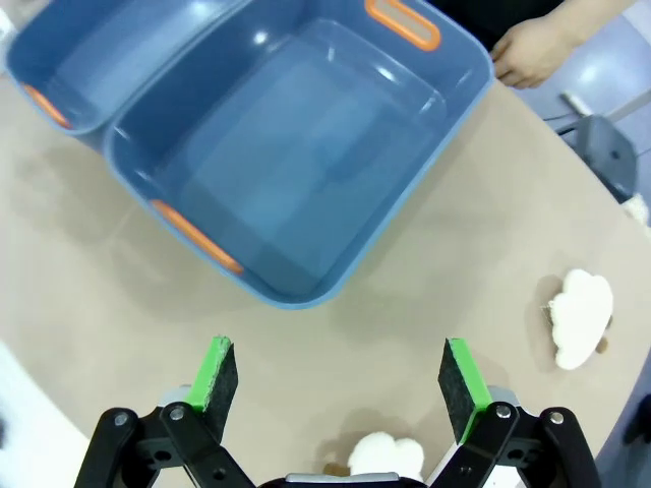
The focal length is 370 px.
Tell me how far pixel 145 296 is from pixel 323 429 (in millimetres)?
201

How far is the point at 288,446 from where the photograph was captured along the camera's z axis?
11.79 inches

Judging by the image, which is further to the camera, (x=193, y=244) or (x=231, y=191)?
(x=231, y=191)

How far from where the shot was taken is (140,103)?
0.780 feet

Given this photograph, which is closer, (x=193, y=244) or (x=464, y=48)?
(x=193, y=244)

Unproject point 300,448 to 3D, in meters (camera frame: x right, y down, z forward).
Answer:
(-0.023, 0.178, 0.300)

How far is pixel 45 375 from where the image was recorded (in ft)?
0.94

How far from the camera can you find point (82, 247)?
1.006ft

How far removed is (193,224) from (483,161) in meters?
0.29

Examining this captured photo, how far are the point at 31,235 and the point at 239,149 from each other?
0.807 feet

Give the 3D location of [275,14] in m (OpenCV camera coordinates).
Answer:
(-0.048, -0.223, 0.296)

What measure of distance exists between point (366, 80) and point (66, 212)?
1.104 ft

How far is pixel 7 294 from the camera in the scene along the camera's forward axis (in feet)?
0.95

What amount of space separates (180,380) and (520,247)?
355mm

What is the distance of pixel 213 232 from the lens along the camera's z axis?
315 millimetres

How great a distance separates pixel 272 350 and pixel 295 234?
103mm

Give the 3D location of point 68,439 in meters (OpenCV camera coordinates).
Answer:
(-0.266, 0.195, 0.278)

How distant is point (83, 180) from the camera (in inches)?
12.39

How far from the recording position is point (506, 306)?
1.096 feet

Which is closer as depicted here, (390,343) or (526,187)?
(390,343)

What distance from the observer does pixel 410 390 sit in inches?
12.41
